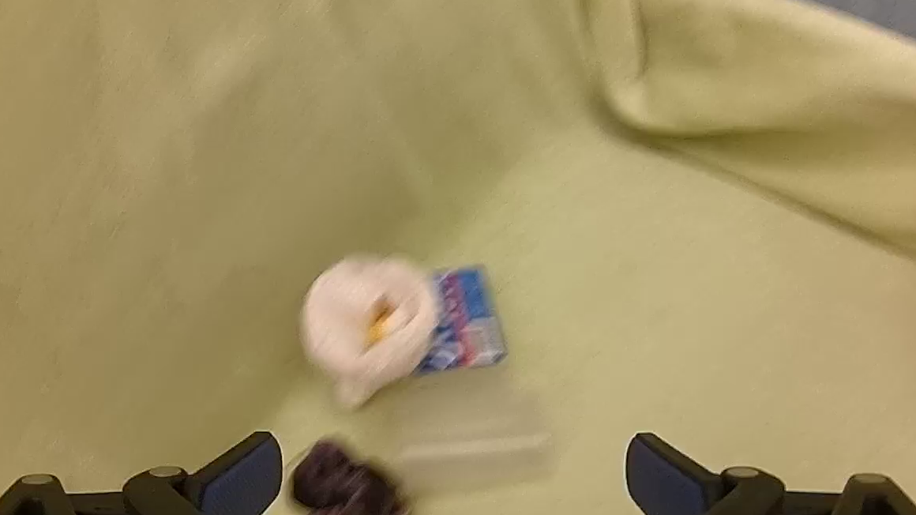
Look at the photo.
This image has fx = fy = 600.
estimated 3D distance, the white rolled cloth at x=365, y=325 to the blue-printed packet at x=467, y=321:
2.6 inches
the white rolled cloth width estimate:
2.9 inches
the white rolled cloth z distance from camera:
11.0 inches
camera-to-dark scrunchie distance:
9.2 inches
est. distance the pale green blanket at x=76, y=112 to the dark scrunchie at x=349, y=511:
7.5 inches
